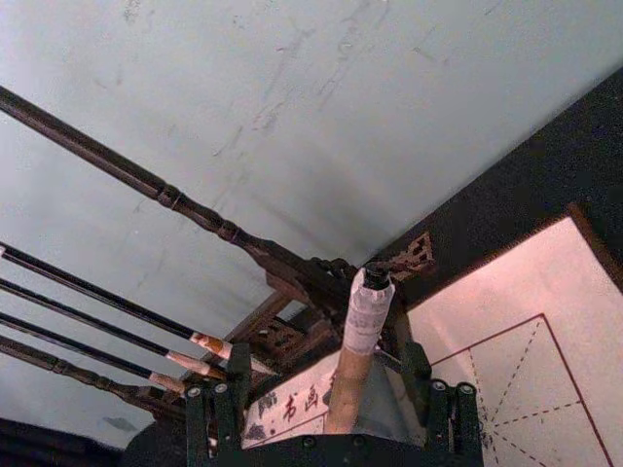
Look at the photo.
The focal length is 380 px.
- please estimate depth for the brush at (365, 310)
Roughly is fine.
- I'd say 14 cm.
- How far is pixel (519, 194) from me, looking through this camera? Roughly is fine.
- It's roughly 28 cm from the lens.
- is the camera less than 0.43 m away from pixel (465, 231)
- yes
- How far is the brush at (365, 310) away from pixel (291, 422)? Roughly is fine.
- Roughly 28 cm.
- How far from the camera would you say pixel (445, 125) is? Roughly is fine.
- Estimated at 30 cm.
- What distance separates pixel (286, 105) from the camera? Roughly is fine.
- Pixel (286, 105) sits about 30 cm away.
